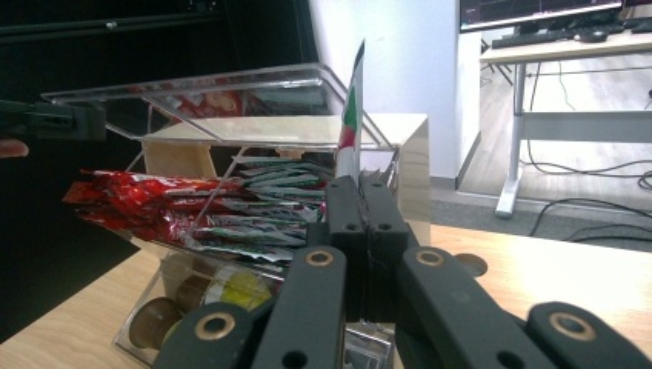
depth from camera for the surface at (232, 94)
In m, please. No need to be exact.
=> 0.2 meters.
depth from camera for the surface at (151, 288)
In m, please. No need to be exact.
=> 0.4 meters.
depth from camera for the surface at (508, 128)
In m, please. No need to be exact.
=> 2.5 meters.
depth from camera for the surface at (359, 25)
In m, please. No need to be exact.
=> 1.7 meters.
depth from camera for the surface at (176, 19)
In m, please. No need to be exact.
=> 1.2 meters.
